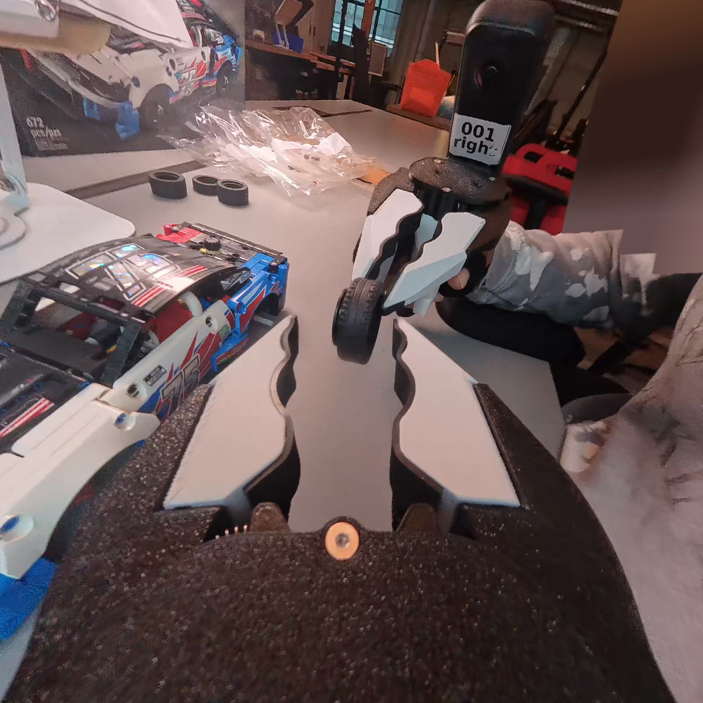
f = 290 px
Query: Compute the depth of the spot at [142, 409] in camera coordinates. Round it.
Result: The spot at [142, 409] sits about 0.16 metres away.
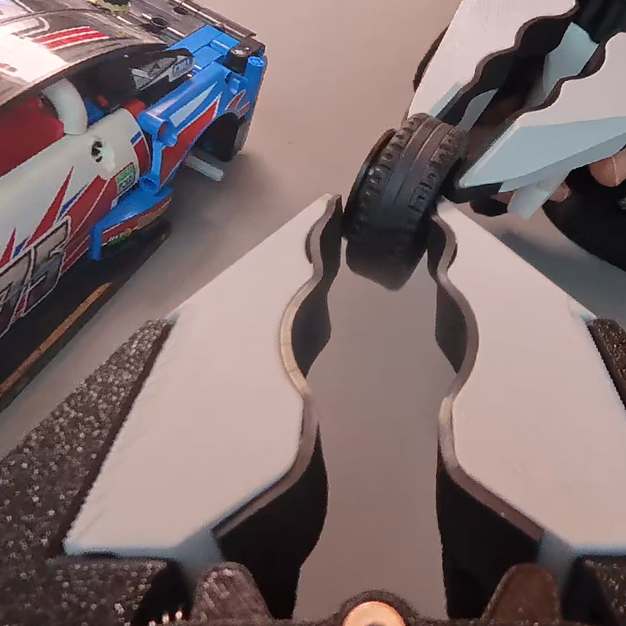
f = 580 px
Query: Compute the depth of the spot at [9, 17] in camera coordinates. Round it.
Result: The spot at [9, 17] sits about 0.18 metres away.
